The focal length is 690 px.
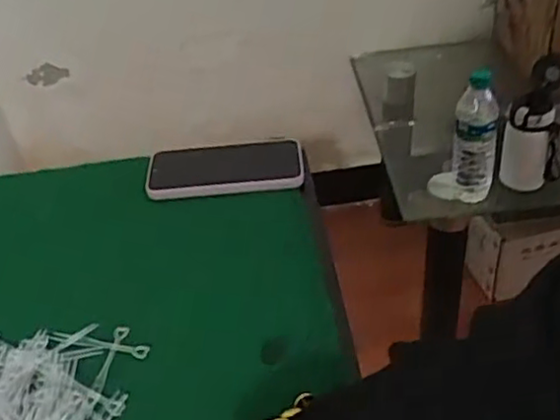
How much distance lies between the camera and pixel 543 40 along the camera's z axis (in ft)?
4.298

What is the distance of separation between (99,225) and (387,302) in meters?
0.993

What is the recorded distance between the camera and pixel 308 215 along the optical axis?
0.663 metres

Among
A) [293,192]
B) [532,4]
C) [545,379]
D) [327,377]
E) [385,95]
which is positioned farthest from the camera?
[385,95]

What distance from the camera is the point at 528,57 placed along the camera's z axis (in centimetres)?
132.9

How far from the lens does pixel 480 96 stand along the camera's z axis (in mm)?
1040

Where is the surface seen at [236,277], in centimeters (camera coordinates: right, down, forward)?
(-4.4, 6.8, 69.1)

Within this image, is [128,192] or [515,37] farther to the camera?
[515,37]

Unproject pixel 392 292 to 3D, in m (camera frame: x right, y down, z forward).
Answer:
(0.259, 0.189, 1.579)

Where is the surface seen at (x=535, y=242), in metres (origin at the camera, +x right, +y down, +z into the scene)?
(0.518, 0.065, 1.396)

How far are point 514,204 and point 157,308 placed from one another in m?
0.687

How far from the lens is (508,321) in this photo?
45.4 cm

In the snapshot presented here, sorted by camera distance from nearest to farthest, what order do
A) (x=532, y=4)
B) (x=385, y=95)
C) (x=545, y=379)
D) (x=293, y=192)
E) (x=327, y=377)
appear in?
1. (x=545, y=379)
2. (x=327, y=377)
3. (x=293, y=192)
4. (x=532, y=4)
5. (x=385, y=95)

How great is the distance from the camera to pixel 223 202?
0.666 metres

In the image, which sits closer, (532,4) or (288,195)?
(288,195)

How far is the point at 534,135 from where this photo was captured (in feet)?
3.449

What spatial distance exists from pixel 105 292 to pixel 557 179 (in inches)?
30.30

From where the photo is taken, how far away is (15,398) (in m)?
0.494

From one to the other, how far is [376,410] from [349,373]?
0.071 meters

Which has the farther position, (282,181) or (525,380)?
(282,181)

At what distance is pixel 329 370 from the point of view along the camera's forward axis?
1.685ft

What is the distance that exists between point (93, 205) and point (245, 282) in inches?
6.59

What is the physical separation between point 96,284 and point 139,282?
4.3 centimetres
